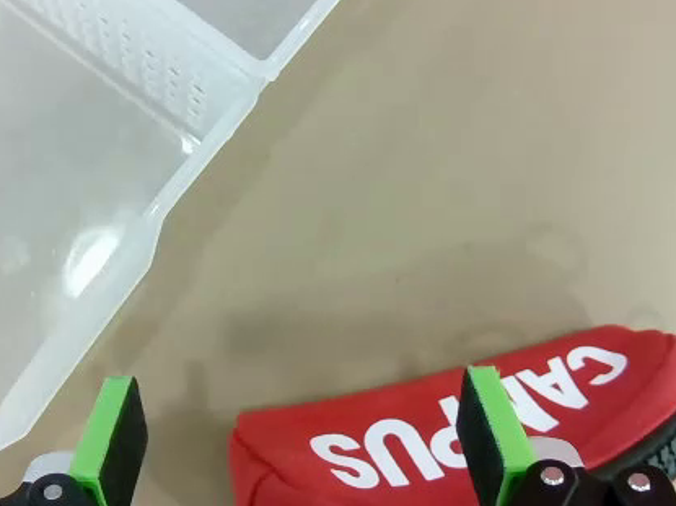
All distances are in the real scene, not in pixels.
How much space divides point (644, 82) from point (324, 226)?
0.226 m

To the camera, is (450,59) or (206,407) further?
(450,59)

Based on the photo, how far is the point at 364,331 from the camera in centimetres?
27.1

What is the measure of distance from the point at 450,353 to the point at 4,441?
0.199m

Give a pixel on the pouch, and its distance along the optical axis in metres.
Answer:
(424, 441), 0.235 metres

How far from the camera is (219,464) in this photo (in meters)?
0.251

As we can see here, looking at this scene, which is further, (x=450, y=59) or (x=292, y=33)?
(x=450, y=59)

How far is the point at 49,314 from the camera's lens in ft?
0.781

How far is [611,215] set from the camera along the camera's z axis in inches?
12.19

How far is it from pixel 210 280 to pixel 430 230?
0.106 metres

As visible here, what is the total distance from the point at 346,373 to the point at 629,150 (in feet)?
0.685

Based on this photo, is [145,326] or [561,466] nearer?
[561,466]

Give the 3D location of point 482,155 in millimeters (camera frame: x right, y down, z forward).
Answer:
(74, -49, 293)

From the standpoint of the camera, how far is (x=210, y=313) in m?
0.256

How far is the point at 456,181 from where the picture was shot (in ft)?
0.947

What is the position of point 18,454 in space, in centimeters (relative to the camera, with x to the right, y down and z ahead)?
(-14.2, 9.4, 23.0)

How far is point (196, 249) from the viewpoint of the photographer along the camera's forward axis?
257 millimetres

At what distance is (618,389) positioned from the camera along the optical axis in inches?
8.90
